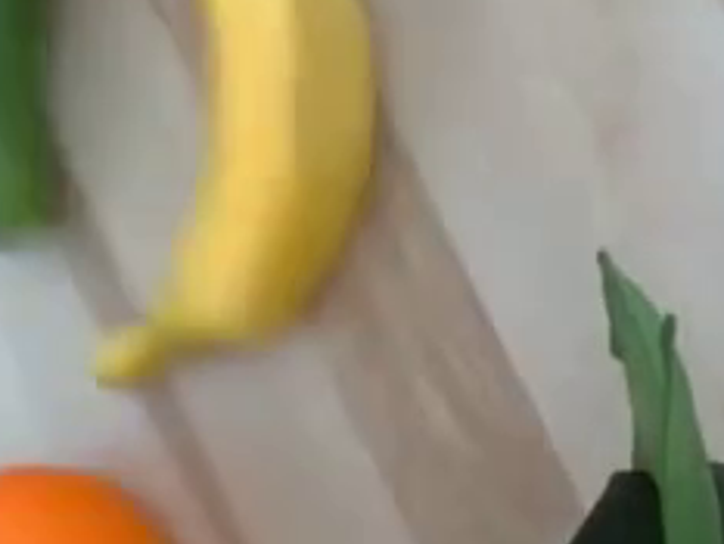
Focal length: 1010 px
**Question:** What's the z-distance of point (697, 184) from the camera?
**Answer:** 24.6 cm

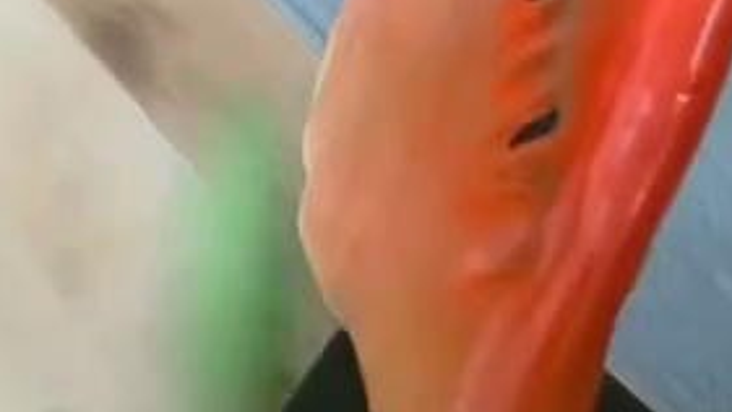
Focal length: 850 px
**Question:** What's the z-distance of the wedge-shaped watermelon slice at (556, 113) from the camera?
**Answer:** 7.3 cm

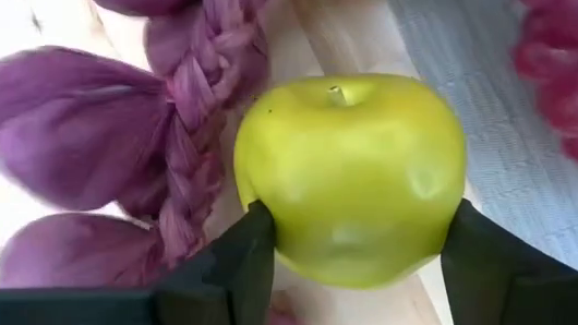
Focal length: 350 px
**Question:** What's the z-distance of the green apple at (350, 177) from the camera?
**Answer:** 8.7 cm

